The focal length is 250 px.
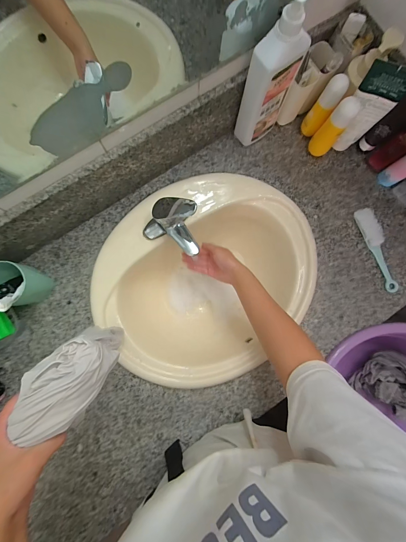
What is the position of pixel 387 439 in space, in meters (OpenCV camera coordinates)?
(0.178, 0.162, 0.238)

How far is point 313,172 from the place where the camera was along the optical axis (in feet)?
2.042

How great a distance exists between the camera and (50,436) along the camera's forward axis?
0.889 ft

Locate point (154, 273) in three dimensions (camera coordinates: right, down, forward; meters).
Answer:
(-0.131, 0.005, 0.670)

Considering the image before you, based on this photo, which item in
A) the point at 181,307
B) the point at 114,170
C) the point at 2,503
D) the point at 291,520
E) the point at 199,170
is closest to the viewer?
the point at 291,520

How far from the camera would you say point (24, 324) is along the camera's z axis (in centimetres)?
55.0

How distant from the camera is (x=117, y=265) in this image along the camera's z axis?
56.2 cm

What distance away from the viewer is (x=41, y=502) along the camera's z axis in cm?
51.9

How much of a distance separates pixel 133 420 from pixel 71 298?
30.3 cm

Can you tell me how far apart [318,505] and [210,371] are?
35.3cm

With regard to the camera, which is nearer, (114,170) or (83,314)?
(114,170)

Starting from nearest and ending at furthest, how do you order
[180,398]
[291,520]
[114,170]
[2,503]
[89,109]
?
[291,520], [2,503], [89,109], [114,170], [180,398]

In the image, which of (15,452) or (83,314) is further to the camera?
(83,314)

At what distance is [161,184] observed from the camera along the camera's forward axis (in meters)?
0.599

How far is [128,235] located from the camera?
22.21 inches

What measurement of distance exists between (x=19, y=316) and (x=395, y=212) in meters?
0.921

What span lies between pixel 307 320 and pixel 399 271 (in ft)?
0.844

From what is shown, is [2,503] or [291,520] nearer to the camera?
[291,520]

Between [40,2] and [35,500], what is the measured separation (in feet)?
3.431

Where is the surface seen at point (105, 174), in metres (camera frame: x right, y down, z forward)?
(-0.187, -0.184, 0.475)

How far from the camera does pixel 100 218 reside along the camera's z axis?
0.587 meters

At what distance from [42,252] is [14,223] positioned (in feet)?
0.465

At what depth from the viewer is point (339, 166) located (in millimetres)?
627
